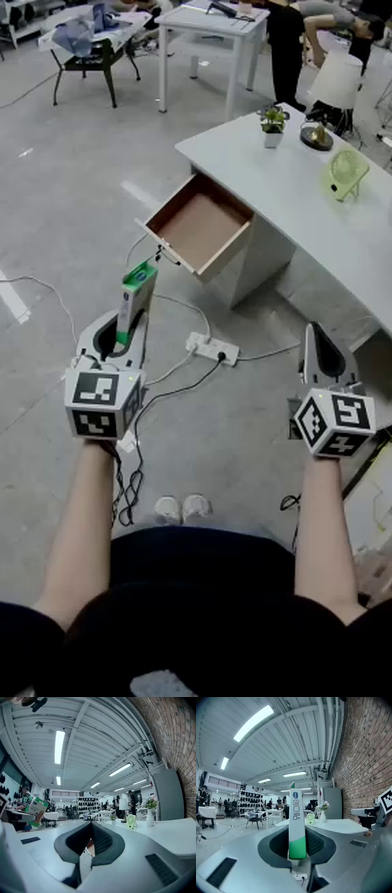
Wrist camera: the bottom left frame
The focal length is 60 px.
distance camera the spot at x=119, y=823
Report lengths in metres. No need to be exact.
Close to 0.8m.

Could you estimate how far the spot at x=38, y=772 is from the camera? Report lengths in metres. No need to be exact.
2.1m, roughly.

What's the distance from my viewpoint to the spot at x=108, y=810? Report lengths in metres. No need to be exact.
Somewhere near 2.4m.

Let me know the depth of the spot at x=100, y=750. Report lengths in metres. No need to be exact.
Maybe 1.8m.

Depth reading at the spot at x=90, y=761? Report lengths in metres. No need to be exact.
The depth is 2.2m.

